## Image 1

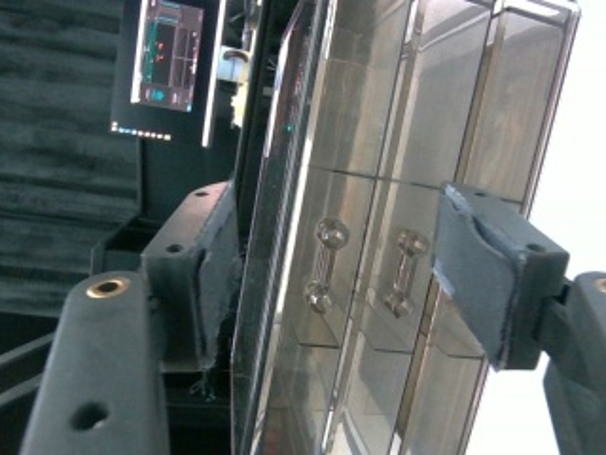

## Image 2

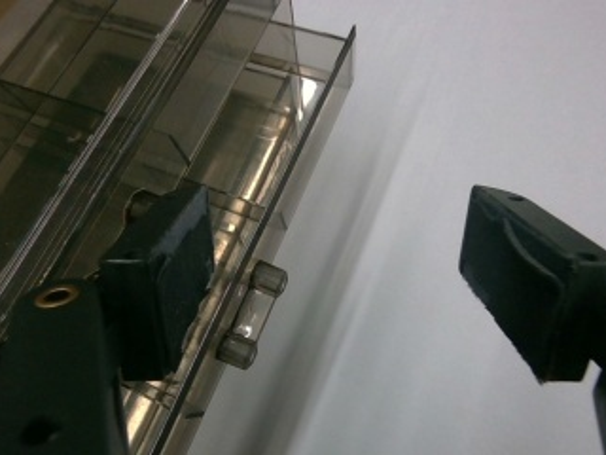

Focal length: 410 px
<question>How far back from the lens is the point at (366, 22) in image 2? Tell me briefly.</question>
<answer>I'd estimate 9.7 inches.</answer>
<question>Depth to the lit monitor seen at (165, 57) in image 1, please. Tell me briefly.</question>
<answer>Roughly 61.9 inches from the viewpoint.</answer>
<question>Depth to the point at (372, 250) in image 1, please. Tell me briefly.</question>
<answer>Depth: 6.5 inches.</answer>
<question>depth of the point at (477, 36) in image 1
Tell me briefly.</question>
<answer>6.2 inches or so.</answer>
